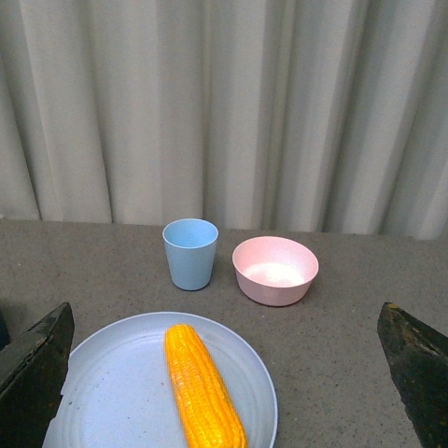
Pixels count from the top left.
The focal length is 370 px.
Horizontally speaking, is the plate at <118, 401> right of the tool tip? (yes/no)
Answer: No.
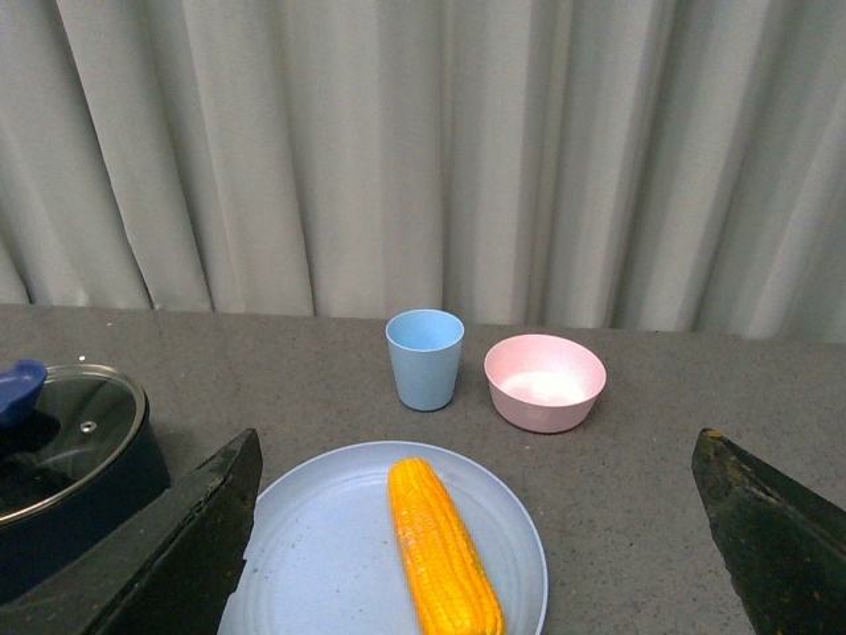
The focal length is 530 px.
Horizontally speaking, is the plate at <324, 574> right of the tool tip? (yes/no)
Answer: No.
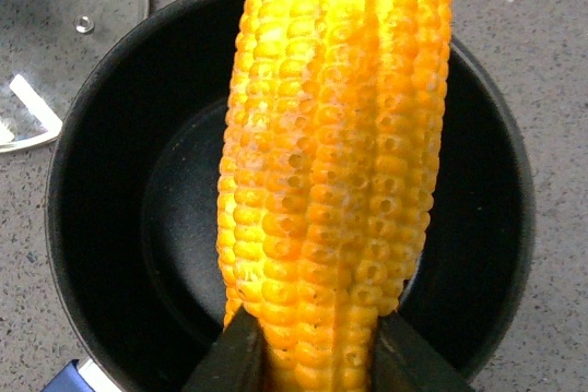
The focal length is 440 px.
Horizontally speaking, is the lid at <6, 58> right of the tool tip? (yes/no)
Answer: No.
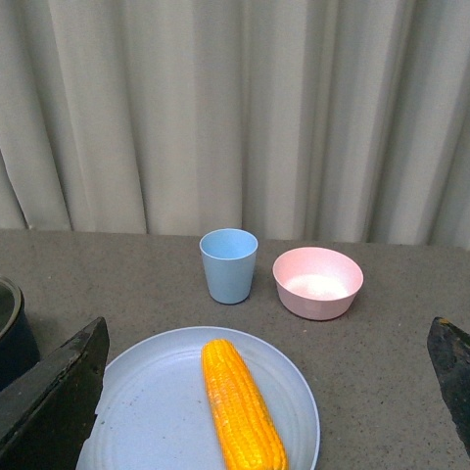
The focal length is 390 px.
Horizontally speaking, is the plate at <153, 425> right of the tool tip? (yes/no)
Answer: No.
